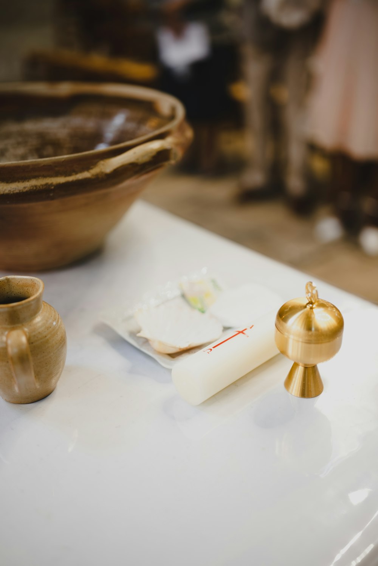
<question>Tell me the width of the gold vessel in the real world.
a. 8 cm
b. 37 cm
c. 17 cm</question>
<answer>a</answer>
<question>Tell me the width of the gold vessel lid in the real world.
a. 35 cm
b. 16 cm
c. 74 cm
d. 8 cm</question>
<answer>d</answer>
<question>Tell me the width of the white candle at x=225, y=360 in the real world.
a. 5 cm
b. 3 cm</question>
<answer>a</answer>
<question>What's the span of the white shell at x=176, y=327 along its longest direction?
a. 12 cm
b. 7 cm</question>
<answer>a</answer>
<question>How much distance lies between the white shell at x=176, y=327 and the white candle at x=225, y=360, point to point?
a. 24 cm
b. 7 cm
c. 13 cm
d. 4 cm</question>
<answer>c</answer>
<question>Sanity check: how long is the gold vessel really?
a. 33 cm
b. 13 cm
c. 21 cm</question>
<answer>b</answer>
